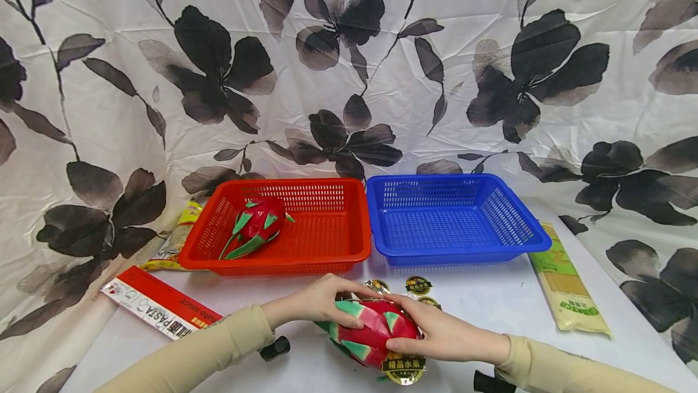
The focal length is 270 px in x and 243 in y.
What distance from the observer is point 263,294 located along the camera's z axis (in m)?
0.536

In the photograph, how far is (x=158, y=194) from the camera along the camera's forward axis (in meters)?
0.575

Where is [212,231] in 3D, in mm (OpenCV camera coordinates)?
(-310, 87, 566)

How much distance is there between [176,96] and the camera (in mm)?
554

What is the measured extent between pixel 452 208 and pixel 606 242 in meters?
0.335

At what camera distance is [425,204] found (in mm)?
740

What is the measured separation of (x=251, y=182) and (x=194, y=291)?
0.298 metres

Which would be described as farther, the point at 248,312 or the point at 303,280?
the point at 303,280

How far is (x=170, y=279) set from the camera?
0.557 metres

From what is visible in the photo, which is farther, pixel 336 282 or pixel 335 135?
pixel 335 135

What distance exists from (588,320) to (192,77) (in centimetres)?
91.3

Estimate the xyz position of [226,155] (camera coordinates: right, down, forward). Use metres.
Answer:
(-0.334, -0.111, 0.674)

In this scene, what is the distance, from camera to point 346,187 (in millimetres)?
668

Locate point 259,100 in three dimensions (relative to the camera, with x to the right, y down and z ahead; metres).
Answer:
(-0.219, -0.233, 0.586)

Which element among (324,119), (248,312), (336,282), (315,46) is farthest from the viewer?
(324,119)

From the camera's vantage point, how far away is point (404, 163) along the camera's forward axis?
68.5 centimetres

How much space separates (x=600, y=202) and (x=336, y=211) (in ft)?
1.977

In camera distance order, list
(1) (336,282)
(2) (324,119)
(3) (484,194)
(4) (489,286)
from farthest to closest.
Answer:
(3) (484,194) → (2) (324,119) → (4) (489,286) → (1) (336,282)

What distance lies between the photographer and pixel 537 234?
0.541m

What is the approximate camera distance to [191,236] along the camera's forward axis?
510 mm

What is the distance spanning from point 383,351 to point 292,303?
13.6 cm

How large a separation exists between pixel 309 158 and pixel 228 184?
0.210m

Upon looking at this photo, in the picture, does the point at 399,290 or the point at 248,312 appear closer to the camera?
the point at 248,312
